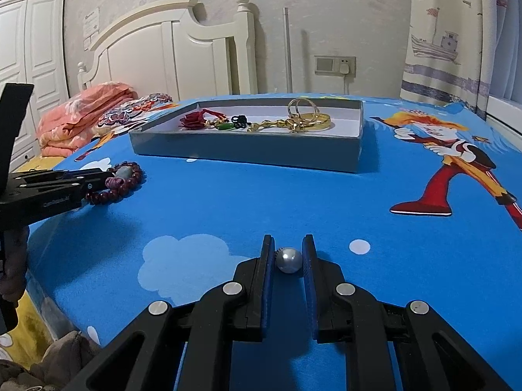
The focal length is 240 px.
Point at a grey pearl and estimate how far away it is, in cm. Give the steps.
Pixel: (289, 260)
Opposite edges: (288, 247), (288, 274)
Apparent span = 274 - 247 = 27 px
Actual span ~ 1.4 cm
Distance = focal length * actual span / apparent span = 240 * 1.4 / 27 = 12.4 cm
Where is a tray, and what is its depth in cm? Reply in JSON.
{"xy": [246, 153], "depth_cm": 22.8}
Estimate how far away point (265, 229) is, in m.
0.151
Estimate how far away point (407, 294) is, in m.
0.100
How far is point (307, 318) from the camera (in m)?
0.097
